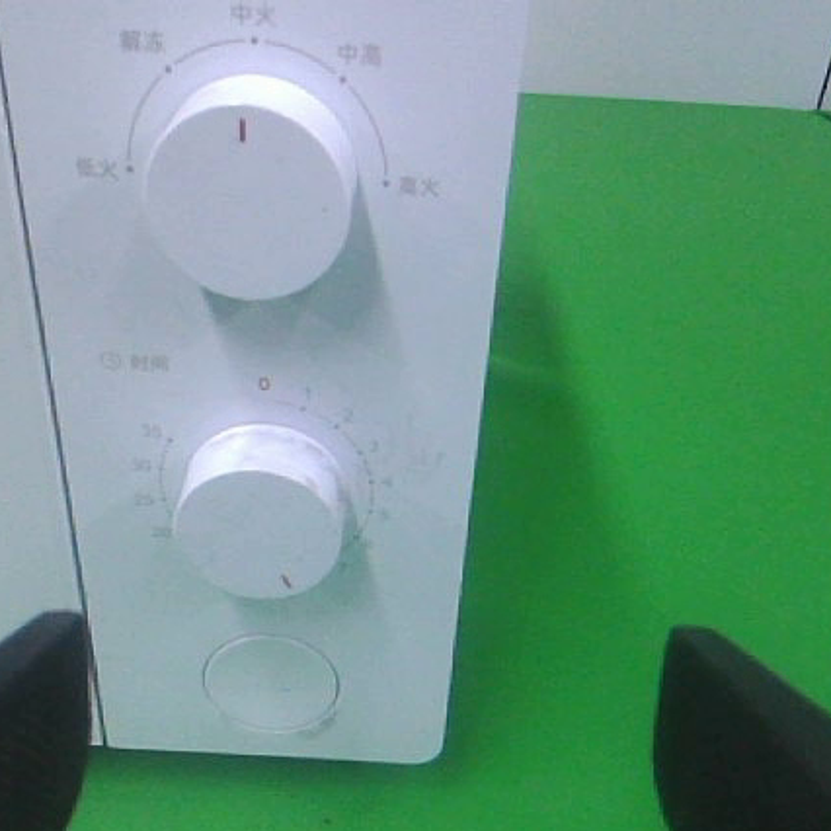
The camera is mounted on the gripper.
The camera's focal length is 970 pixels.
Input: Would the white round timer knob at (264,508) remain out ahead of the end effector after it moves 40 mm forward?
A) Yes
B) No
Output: A
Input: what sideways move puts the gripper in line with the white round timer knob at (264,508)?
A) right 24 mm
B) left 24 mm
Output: B
